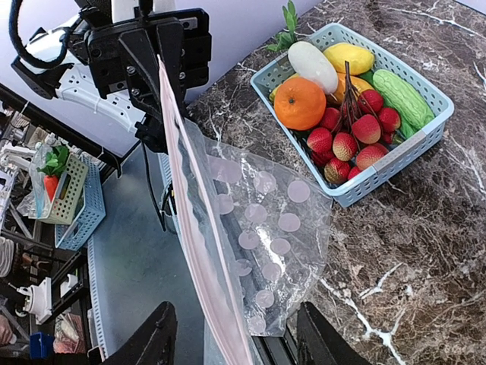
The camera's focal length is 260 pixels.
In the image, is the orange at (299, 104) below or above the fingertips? Above
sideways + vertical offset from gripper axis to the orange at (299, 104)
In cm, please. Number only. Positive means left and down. (-8.1, -4.0)
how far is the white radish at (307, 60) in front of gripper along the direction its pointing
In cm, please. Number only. 35.4
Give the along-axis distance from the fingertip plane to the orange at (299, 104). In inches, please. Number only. 10.6
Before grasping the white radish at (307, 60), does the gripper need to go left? No
